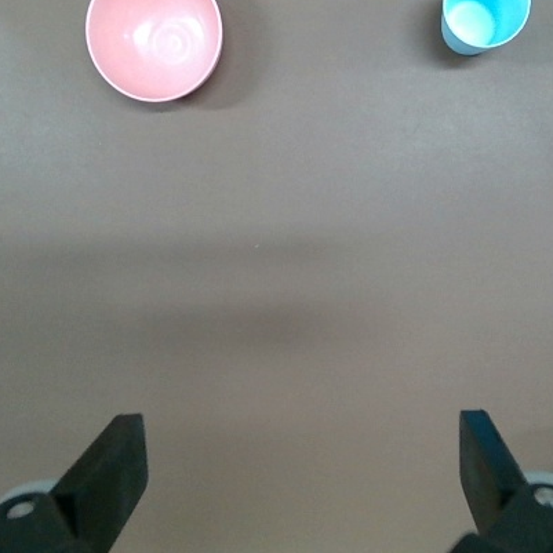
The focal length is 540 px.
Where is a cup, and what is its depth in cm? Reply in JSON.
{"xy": [488, 0], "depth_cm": 54.0}
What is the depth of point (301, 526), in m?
0.620
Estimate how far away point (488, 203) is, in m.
0.571
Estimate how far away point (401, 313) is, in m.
0.587
